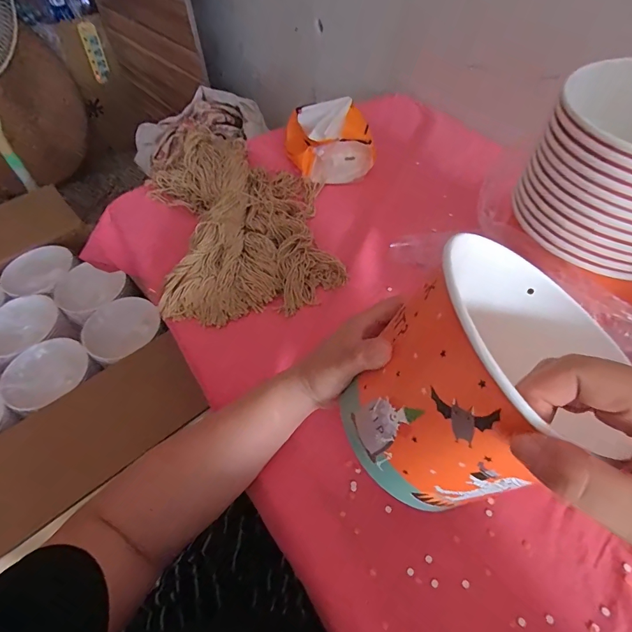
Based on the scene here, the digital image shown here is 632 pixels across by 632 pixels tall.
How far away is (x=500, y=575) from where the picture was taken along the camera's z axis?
292 millimetres

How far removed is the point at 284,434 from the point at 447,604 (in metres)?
0.177

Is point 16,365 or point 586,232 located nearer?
point 586,232

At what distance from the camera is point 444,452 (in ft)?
0.688

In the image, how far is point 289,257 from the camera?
1.516ft

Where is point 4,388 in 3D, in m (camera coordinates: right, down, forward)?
(-0.626, 0.145, 0.761)

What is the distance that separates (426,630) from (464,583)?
0.144ft

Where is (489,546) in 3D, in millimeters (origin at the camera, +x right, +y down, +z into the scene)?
(140, 186, 304)

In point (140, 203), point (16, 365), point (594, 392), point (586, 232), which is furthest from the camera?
point (16, 365)

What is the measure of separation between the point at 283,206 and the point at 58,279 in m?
0.736

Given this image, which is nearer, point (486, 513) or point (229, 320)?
point (486, 513)

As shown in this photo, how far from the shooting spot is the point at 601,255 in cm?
30.2

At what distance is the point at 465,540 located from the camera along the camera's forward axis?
306mm

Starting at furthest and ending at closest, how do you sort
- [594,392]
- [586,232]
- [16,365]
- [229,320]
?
[16,365] → [229,320] → [586,232] → [594,392]

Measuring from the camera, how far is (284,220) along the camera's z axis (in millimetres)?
488

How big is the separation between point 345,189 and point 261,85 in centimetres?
98.3

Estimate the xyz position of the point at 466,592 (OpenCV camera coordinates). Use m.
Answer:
(0.114, 0.210, 0.286)

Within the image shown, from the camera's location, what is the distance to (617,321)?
30.3 cm

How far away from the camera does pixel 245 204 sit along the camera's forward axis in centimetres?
50.7

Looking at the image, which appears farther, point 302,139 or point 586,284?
point 302,139

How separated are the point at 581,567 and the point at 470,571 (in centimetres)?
8.5

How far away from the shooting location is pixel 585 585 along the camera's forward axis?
28.6 centimetres

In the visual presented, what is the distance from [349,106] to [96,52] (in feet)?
6.111
